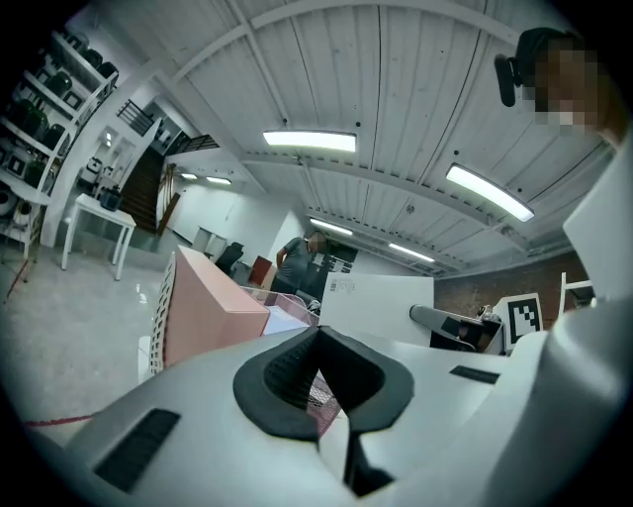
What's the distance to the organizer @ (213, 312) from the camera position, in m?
0.123
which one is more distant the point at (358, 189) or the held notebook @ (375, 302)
point at (358, 189)
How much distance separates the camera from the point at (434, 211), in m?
2.182
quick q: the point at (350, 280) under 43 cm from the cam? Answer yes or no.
yes
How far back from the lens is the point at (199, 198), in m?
4.151
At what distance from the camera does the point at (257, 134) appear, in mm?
2091
